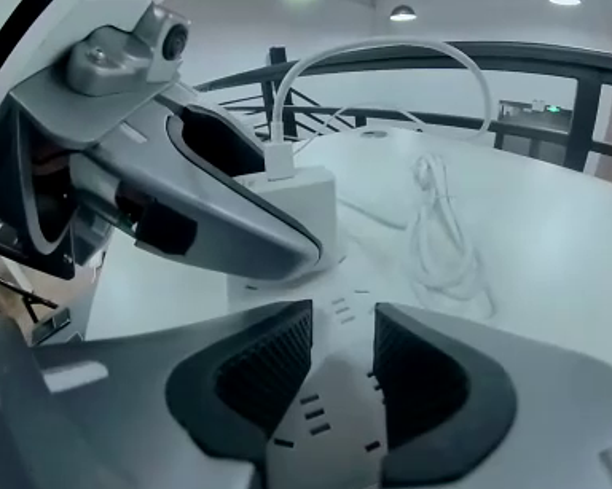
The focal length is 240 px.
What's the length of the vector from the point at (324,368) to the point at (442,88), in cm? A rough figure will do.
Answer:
557cm.
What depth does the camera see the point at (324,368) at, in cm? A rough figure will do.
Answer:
12cm.
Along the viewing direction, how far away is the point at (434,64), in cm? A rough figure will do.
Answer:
51cm.
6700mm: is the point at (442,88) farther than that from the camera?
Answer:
No.
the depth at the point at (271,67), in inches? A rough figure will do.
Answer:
41in.
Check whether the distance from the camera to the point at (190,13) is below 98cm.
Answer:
No.
